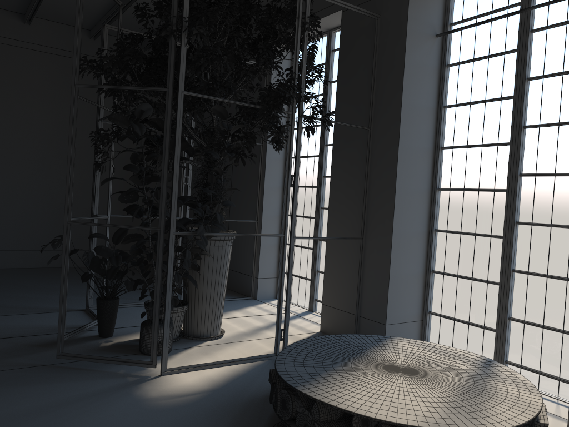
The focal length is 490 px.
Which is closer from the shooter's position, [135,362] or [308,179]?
[135,362]

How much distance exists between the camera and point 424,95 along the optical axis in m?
4.92

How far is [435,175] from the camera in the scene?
5040 millimetres

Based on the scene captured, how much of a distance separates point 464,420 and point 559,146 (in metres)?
2.58

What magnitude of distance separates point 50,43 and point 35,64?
474 mm

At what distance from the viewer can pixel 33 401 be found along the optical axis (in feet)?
10.8

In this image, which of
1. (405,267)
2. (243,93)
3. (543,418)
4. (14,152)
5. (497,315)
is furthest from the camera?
(14,152)

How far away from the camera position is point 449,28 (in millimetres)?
4993

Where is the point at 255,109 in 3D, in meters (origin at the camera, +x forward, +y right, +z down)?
(4.58, -0.27, -0.96)

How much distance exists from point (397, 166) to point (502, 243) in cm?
118

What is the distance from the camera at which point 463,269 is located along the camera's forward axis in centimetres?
477

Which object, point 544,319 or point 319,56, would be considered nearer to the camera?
point 544,319

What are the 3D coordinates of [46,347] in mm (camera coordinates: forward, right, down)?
(4425, -2138, 1200)

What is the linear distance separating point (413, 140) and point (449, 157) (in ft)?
1.40

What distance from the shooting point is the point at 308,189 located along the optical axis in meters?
6.86

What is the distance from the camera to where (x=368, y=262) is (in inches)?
198

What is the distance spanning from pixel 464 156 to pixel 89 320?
431 cm

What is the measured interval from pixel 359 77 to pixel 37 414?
13.7 feet

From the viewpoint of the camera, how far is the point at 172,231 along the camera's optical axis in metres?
3.90

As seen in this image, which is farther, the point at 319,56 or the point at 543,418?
the point at 319,56

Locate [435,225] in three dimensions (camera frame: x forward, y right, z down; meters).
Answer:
(5.05, 1.55, 0.12)

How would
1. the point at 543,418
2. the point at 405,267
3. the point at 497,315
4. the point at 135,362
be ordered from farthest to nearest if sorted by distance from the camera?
1. the point at 405,267
2. the point at 497,315
3. the point at 135,362
4. the point at 543,418

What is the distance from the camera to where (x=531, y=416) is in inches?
106
